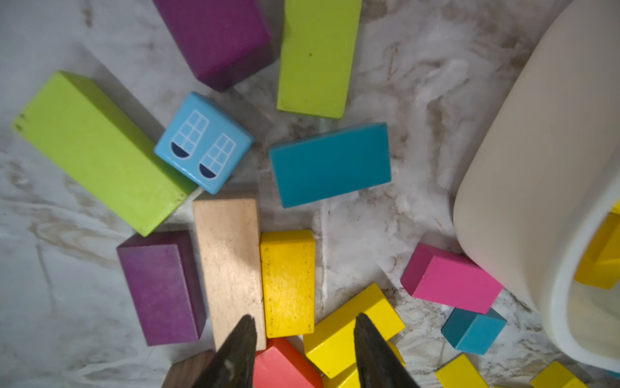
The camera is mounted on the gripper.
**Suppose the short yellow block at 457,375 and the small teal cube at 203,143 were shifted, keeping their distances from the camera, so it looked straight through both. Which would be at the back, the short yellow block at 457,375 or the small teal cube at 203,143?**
The short yellow block

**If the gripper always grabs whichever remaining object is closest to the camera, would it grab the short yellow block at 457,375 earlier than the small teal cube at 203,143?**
No

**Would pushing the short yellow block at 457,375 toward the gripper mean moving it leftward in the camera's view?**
Yes

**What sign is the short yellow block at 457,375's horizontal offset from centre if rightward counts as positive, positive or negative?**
Positive

